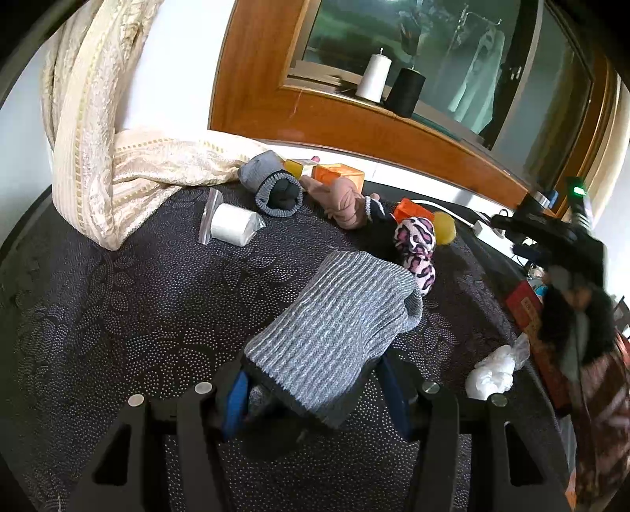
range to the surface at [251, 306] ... 20cm.
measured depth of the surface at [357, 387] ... 9cm.
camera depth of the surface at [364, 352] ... 10cm.
